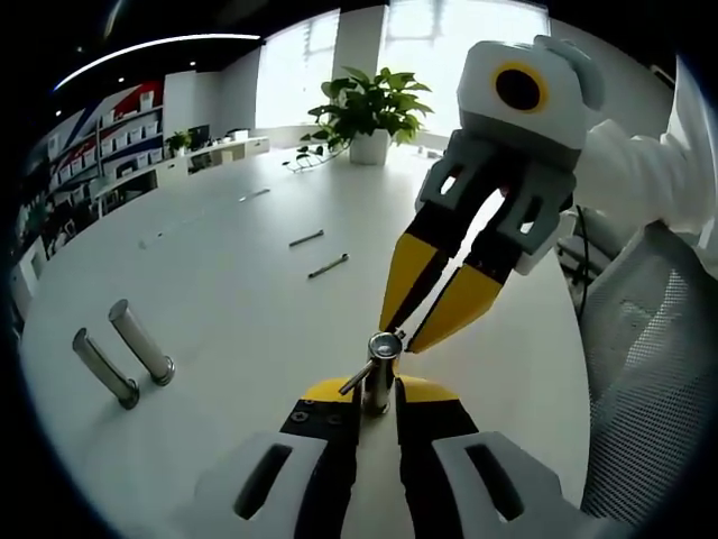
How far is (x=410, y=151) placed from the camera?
1.277 meters

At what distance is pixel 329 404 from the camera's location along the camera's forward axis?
81mm

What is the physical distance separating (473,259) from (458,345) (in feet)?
0.308

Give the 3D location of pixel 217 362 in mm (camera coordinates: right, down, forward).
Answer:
(-113, 63, 136)

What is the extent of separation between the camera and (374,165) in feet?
2.408

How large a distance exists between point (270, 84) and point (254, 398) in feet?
14.256

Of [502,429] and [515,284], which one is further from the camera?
[515,284]

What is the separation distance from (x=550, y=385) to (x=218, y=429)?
23.8 cm

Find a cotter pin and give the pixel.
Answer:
[356,378]

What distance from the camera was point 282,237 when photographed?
0.285 meters

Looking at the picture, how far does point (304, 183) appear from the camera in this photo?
1.641 feet

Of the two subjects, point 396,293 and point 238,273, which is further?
point 238,273

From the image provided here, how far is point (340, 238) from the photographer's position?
0.295 meters

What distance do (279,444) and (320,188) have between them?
1.613ft

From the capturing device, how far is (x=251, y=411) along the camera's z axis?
113 millimetres

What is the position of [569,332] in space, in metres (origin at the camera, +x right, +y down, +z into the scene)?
(0.207, 0.062, 0.184)

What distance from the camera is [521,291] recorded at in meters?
0.236

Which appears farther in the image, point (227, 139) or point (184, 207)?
point (227, 139)
